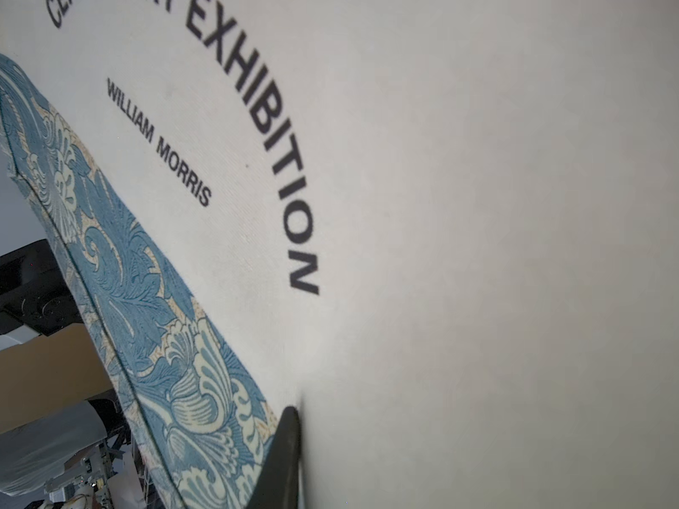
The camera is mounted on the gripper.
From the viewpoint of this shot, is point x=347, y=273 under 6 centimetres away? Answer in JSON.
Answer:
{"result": false}
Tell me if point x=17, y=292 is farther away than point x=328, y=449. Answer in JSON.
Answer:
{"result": true}
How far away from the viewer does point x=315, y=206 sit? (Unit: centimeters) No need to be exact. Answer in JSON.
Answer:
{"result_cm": 7}
